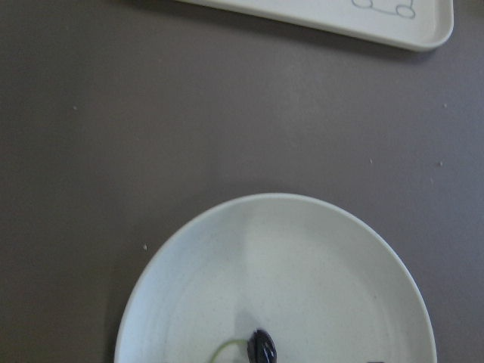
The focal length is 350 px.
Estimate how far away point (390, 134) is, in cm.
27.8
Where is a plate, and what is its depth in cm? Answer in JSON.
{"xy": [286, 265], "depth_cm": 24.0}
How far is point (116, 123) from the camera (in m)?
0.246
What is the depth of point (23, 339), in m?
0.211
